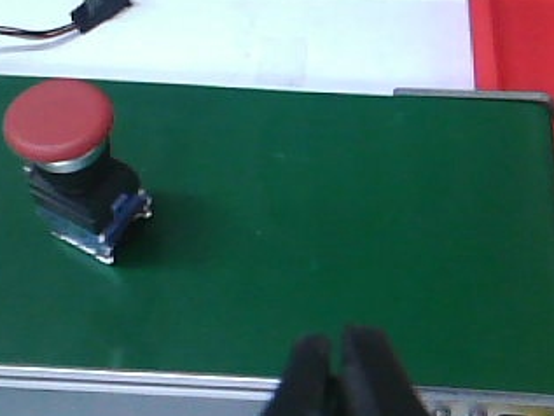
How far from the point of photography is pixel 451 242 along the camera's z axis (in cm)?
36.6

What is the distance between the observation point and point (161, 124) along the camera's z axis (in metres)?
0.409

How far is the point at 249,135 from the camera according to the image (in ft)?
1.322

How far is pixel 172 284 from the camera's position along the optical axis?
1.185 ft

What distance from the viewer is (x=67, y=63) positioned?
1.719 feet

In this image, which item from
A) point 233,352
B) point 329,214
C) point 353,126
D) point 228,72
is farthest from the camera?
point 228,72

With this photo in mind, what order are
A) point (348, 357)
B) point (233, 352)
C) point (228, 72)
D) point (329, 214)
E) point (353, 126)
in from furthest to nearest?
point (228, 72) → point (353, 126) → point (329, 214) → point (233, 352) → point (348, 357)

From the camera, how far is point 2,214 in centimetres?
38.4

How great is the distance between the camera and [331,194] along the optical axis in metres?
0.383

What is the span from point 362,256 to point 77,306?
118 millimetres

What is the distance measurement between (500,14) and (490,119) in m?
0.161

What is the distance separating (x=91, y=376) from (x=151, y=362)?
0.077 feet

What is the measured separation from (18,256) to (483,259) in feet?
0.641

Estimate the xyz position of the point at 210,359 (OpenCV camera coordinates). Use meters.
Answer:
(-0.026, 0.059, 0.343)

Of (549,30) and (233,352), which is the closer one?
(233,352)

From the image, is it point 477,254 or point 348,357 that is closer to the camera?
point 348,357

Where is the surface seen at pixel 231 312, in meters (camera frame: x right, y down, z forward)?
(-0.018, 0.042, 0.353)

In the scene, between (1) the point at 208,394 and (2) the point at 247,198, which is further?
(2) the point at 247,198

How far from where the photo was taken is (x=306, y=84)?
0.508 metres

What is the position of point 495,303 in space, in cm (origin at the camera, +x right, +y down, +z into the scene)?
(8.9, 3.9, 34.8)

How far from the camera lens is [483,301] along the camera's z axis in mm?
349

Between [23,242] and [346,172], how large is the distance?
14.3cm

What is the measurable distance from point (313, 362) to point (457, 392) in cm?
24.0
